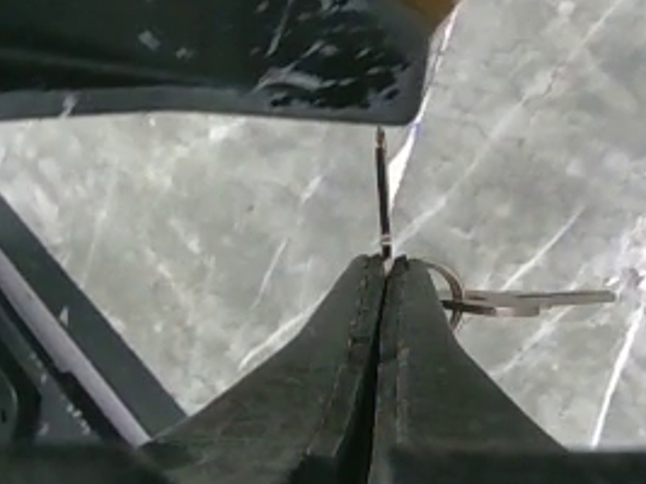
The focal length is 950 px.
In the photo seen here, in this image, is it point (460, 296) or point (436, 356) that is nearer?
point (436, 356)

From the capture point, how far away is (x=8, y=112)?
10.7cm

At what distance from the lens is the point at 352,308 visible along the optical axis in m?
0.120

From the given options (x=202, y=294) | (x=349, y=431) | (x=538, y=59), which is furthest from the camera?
(x=202, y=294)

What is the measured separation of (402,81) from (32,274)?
35.7cm

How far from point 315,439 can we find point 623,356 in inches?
5.46

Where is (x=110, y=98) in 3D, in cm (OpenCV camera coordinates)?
(-2.3, -1.6, 10.7)

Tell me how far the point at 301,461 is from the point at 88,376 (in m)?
0.340

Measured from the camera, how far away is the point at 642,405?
0.200m

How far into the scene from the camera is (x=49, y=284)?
422 millimetres

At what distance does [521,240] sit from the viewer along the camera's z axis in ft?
0.735

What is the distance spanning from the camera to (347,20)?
0.101 metres

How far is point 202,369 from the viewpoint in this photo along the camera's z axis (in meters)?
0.329

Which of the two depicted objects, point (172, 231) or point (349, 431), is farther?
point (172, 231)

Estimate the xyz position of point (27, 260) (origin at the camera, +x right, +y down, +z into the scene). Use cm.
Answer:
(-12.9, 0.7, 43.7)

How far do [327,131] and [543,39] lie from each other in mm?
79

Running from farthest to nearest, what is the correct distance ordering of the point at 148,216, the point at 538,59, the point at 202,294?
the point at 148,216, the point at 202,294, the point at 538,59

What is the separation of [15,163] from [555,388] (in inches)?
11.83

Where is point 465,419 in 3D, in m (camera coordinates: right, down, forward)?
(0.013, 0.016, 0.085)

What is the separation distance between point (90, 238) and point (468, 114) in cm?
20.1

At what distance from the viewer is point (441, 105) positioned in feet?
0.793

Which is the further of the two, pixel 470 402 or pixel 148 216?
pixel 148 216

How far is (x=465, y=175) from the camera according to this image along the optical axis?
237 millimetres
